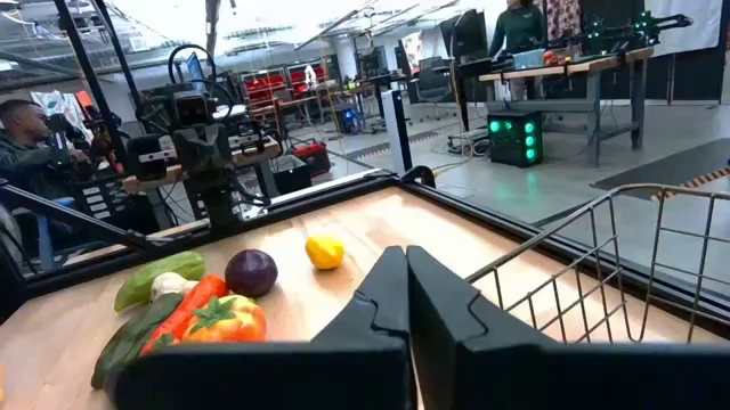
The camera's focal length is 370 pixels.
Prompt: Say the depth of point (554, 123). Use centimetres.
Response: Maybe 430.6 cm.

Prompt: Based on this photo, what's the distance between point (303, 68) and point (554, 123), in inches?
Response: Best guess: 132.8 in.

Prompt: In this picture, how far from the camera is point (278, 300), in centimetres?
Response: Its depth is about 46.8 cm.

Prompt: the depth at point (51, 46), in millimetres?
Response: Close to 3922 mm.

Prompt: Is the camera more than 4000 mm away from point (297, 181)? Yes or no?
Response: no

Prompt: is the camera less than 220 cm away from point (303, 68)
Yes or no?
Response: no

